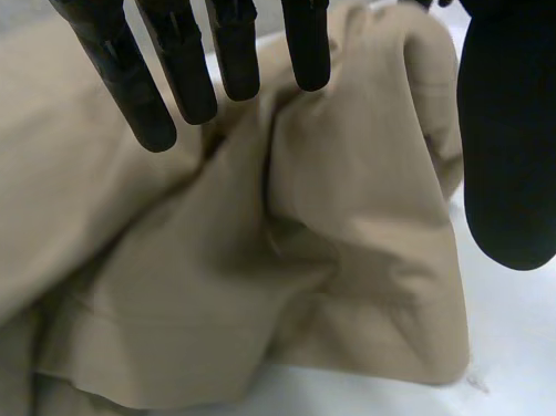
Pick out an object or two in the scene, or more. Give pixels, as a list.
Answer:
- cloth [318, 250]

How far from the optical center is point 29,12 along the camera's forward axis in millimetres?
617

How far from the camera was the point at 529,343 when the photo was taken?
286 millimetres

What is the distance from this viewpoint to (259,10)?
740 millimetres

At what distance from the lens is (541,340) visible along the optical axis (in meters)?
0.285

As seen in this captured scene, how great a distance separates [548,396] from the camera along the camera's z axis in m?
0.262

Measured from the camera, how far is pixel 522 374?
0.899 feet
